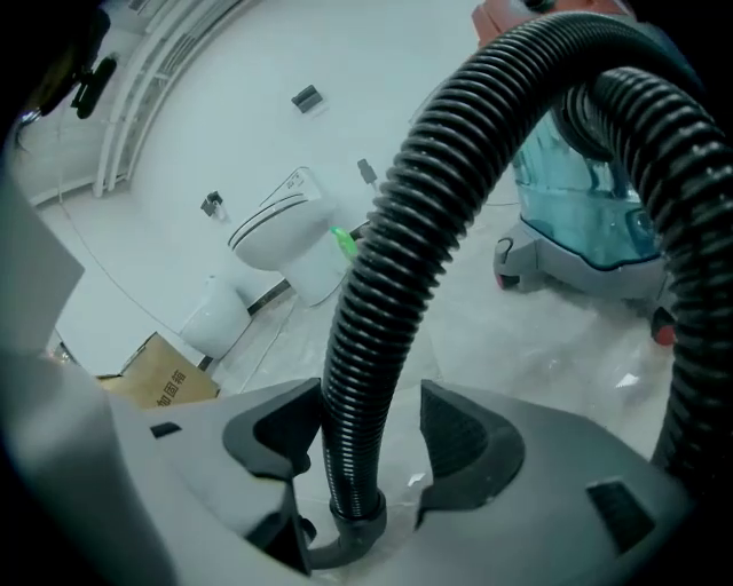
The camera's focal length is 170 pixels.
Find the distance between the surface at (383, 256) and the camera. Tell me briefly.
The camera depth at the surface at (383, 256) is 6 centimeters.
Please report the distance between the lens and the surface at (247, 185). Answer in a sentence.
In this image, the depth of the surface at (247, 185) is roughly 105 centimeters.
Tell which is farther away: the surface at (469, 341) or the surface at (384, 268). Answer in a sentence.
Of the surface at (469, 341) and the surface at (384, 268), the one sitting further away is the surface at (469, 341).
